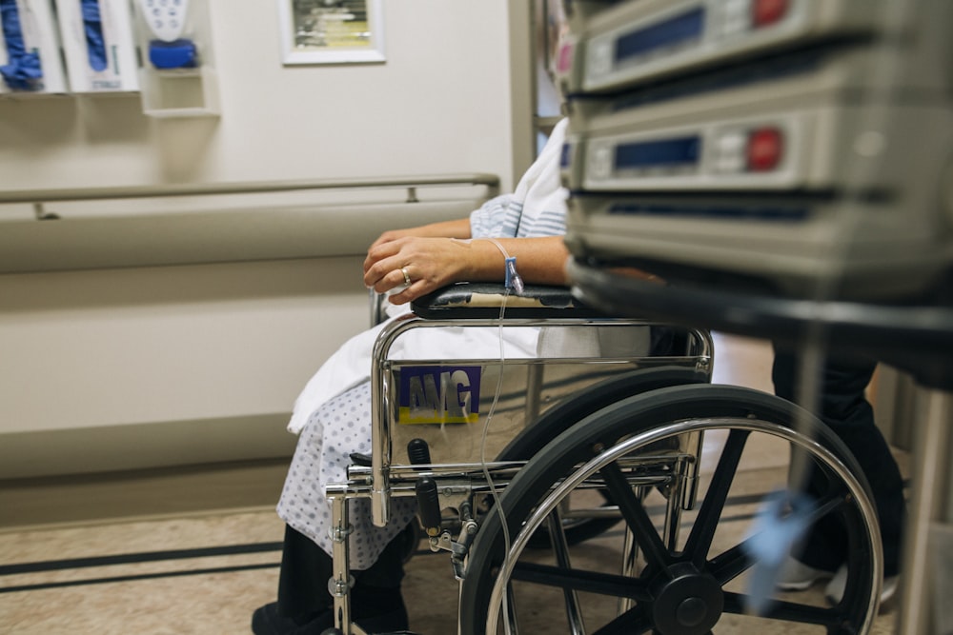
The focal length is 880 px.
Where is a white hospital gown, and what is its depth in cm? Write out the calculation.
Position in the image: (350, 375)
Opposite edges: (293, 524), (563, 120)
Span in pixels = √((563 − 293)² + (524 − 120)²) = 486 px
Real span ≈ 78.7 cm
Distance = focal length × real span ÷ span in pixels = 880 × 78.7 ÷ 486 = 142.5 cm
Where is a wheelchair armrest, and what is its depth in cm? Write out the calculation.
Position in the image: (493, 301)
Opposite edges: (411, 303), (603, 314)
Span in pixels = √((603 − 411)² + (314 − 303)²) = 192 px
Real span ≈ 25.5 cm
Distance = focal length × real span ÷ span in pixels = 880 × 25.5 ÷ 192 = 116.9 cm
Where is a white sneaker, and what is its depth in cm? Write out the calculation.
Position in the image: (841, 585)
Opposite edges: (826, 586), (896, 587)
Span in pixels = √((896 − 826)² + (587 − 586)²) = 70 px
Real span ≈ 13.8 cm
Distance = focal length × real span ÷ span in pixels = 880 × 13.8 ÷ 70 = 173.5 cm
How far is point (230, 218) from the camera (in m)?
2.063
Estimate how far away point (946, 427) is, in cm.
79.5
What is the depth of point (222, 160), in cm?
209.9
